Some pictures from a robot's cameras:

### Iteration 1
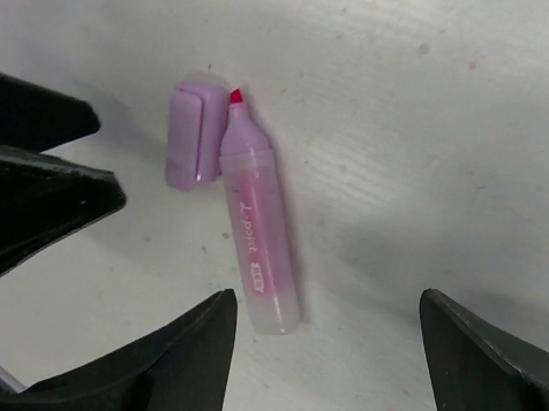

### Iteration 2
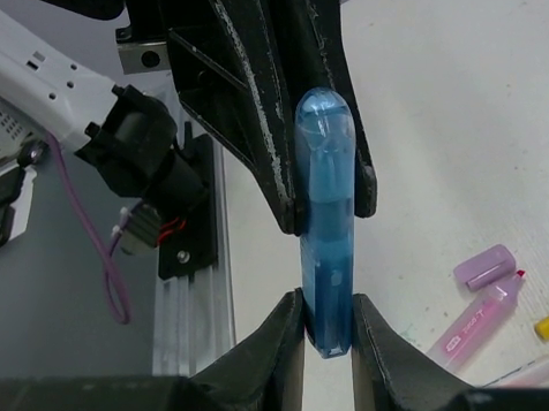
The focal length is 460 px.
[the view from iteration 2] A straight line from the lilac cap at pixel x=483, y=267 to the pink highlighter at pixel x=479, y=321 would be 4.2 centimetres long.
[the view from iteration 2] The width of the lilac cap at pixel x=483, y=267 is 2.3 centimetres.
